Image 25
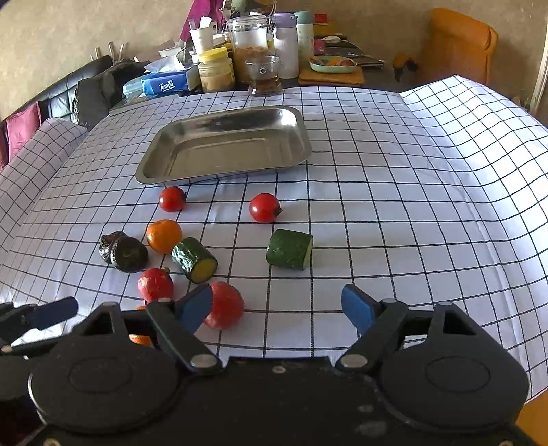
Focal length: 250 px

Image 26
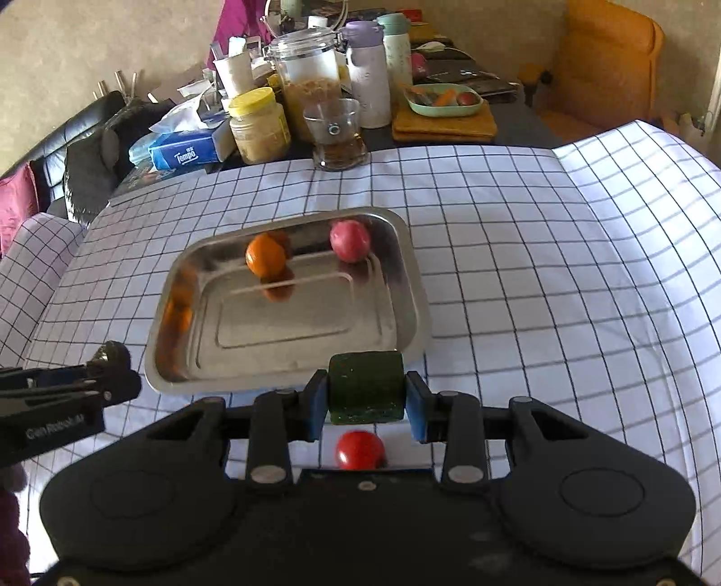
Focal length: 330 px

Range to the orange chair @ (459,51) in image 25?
969 millimetres
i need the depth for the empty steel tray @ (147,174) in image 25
338 millimetres
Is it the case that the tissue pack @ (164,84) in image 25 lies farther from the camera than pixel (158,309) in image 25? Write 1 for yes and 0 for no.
1
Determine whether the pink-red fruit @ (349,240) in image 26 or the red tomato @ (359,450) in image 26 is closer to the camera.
The red tomato
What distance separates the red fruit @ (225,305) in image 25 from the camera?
200 millimetres
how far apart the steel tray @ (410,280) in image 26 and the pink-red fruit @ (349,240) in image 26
74 millimetres
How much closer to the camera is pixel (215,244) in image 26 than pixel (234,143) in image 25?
71 millimetres
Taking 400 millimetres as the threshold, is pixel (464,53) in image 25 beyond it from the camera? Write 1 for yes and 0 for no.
1
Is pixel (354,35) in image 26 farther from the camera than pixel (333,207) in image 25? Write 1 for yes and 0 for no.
1
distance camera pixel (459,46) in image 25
949 millimetres
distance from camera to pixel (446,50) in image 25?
1027 millimetres
